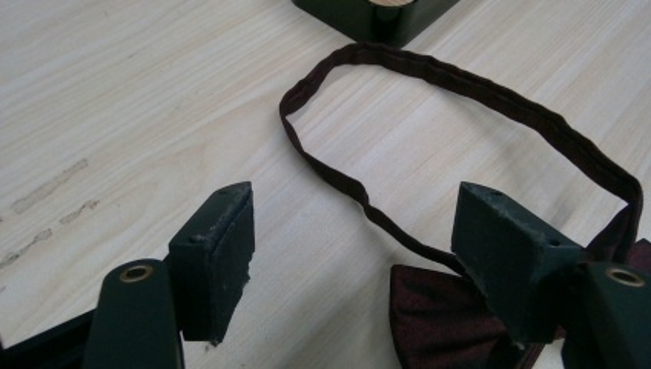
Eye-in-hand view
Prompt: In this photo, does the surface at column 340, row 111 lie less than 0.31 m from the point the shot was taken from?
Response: Yes

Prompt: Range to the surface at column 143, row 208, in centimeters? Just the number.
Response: 16.0

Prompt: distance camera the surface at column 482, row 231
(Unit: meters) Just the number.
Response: 0.087

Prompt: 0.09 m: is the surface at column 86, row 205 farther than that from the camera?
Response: Yes

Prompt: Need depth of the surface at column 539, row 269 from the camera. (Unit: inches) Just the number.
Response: 2.7

